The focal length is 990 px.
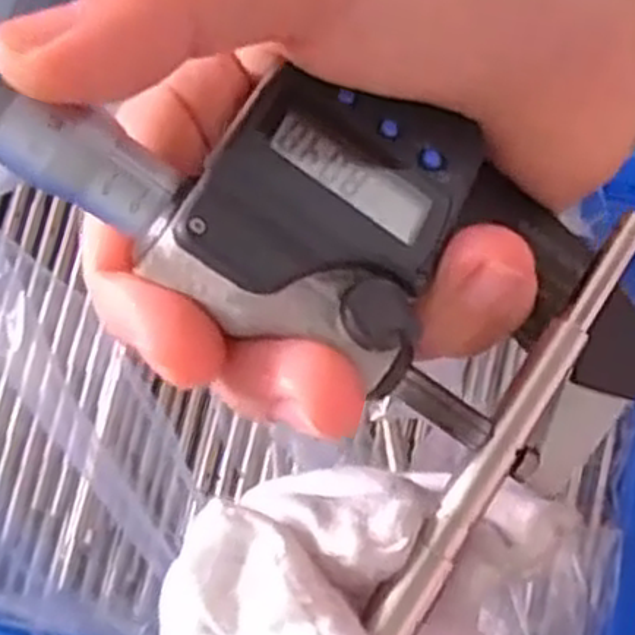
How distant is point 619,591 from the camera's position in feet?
1.53

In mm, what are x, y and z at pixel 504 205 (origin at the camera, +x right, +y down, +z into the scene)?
(37, -22, 194)

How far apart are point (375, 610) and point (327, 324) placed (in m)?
0.05

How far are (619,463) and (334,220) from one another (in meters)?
0.35

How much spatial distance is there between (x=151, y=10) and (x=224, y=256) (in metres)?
0.04

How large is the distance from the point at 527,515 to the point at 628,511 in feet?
1.01

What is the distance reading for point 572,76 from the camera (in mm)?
166

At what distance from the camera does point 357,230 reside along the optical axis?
16.1 cm

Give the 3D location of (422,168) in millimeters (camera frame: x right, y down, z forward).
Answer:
(18, -26, 172)

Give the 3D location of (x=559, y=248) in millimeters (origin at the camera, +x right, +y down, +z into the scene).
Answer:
(47, -14, 193)

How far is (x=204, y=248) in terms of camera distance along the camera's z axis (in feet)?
0.48

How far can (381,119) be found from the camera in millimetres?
169

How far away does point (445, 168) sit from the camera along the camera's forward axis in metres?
0.17

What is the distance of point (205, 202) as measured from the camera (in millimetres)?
149

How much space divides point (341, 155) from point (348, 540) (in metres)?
0.06

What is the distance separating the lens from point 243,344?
0.534 feet

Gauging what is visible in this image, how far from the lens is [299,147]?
164 mm
